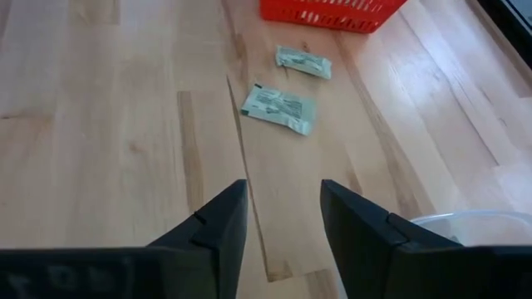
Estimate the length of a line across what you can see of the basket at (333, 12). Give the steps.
Actual size ≈ 12.7 cm
Edges: (261, 17), (389, 17)
Size in the image = 389 − 261 = 128 px
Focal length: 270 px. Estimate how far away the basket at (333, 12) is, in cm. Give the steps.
Depth = focal length × actual size / size in the image = 270 × 12.7 / 128 = 26.8 cm
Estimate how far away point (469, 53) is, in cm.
31.0
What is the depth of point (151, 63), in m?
0.231
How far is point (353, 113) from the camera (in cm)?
24.3
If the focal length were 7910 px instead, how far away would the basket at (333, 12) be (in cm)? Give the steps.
Depth = focal length × actual size / size in the image = 7910 × 12.7 / 128 = 784.8 cm
